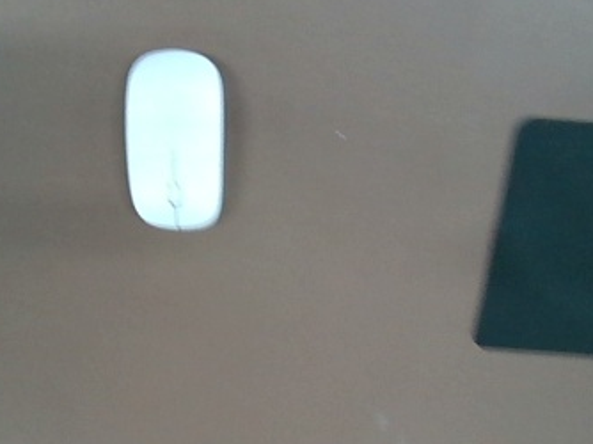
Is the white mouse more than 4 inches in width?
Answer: nope
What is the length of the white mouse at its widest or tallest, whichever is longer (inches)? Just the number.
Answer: 4.5
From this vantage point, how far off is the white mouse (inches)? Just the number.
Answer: 16.6
